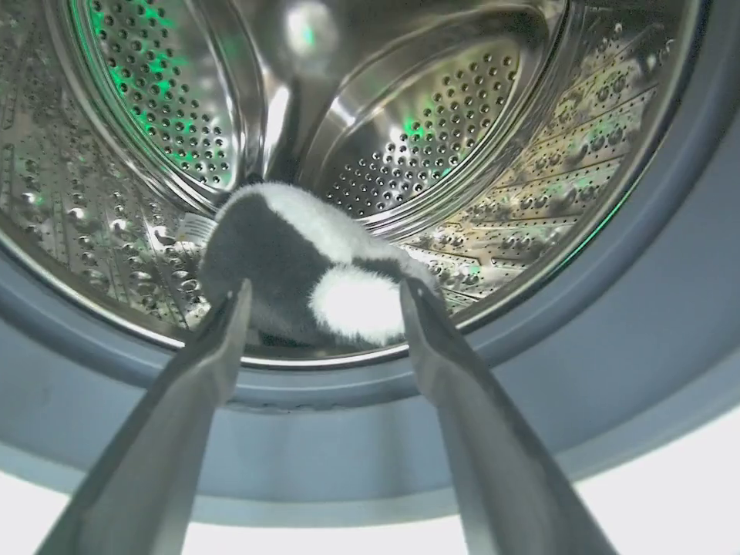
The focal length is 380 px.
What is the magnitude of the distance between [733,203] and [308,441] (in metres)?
0.185

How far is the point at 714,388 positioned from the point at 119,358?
25.4 centimetres

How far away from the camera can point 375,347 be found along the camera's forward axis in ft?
0.773

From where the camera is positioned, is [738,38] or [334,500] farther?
[334,500]

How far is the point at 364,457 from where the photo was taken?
17.7cm

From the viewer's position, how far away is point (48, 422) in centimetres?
15.1

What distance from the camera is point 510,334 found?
18.2cm

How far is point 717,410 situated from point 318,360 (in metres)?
0.178

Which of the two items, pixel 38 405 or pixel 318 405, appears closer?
pixel 38 405

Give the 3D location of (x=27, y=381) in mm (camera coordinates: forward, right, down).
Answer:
(155, -157, 48)

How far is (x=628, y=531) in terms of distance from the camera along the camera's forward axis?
0.178 m

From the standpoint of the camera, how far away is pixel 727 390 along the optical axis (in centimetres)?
11.3

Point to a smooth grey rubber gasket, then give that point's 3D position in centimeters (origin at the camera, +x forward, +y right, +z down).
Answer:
[691, 309], at (11.9, 9.6, 1.0)

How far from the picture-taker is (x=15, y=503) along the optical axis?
0.161 metres

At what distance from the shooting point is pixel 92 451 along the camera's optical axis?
154 millimetres

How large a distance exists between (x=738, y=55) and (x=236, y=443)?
238 millimetres

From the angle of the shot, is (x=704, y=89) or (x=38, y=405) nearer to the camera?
(x=704, y=89)

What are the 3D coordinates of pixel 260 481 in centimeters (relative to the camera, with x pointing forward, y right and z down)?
(17.0, -5.1, 9.4)
